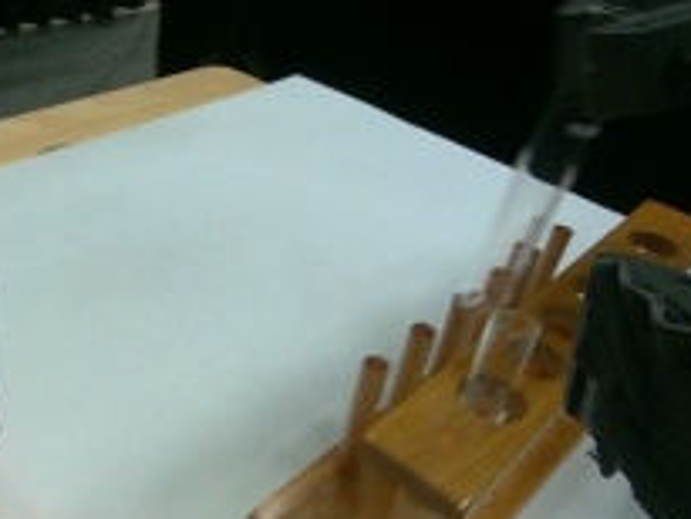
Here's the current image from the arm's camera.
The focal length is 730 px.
From the camera's viewpoint, the closer of the point at 109,463 and the point at 136,146 is the point at 109,463.
Of the point at 618,443 and the point at 541,510, the lower depth value goes to the point at 618,443.
For the point at 483,358 versus the point at 298,433, the deeper object is the point at 298,433.
The estimated depth of the point at 689,429 from the camera is 82 mm.
The direct distance between the point at 483,358 and the point at 618,443 works out to 147 mm.
